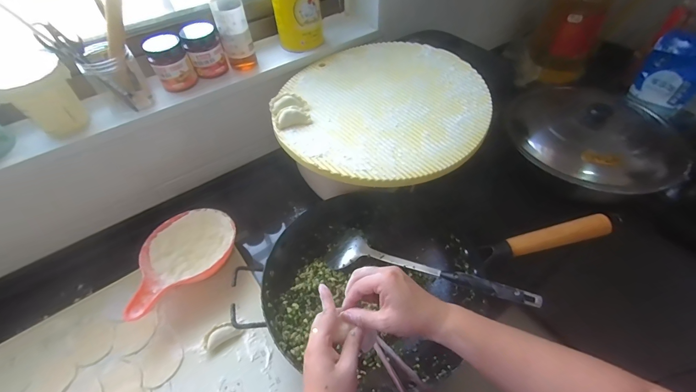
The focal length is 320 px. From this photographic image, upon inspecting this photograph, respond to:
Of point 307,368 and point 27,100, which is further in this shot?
point 27,100

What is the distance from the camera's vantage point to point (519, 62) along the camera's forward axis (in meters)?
0.966

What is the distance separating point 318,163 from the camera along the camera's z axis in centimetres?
52.2

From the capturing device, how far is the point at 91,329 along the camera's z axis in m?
0.570

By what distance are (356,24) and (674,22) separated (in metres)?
0.787

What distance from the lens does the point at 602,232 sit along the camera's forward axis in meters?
0.491

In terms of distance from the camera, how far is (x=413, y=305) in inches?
13.28

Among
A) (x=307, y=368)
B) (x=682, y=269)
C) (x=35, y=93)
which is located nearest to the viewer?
(x=307, y=368)

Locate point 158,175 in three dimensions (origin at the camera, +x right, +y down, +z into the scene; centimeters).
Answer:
(-44.2, -4.9, 75.9)

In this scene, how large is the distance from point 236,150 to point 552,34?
945 millimetres

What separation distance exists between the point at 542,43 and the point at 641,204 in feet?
1.785

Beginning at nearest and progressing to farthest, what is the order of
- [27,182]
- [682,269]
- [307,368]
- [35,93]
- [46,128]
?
[307,368], [35,93], [46,128], [27,182], [682,269]

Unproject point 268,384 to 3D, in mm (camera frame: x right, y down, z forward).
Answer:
(-123, 293, 504)

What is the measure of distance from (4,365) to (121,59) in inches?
21.83

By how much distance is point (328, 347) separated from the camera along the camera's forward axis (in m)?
0.339

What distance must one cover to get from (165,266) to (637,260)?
110.2 centimetres

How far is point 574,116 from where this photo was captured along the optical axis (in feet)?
2.167

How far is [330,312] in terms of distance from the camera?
0.366 metres

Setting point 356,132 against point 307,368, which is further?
point 356,132

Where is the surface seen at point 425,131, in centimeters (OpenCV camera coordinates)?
(13.4, -11.0, 56.0)

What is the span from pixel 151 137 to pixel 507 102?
0.815 metres

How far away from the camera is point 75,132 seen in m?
0.593

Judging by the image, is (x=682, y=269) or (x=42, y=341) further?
(x=682, y=269)
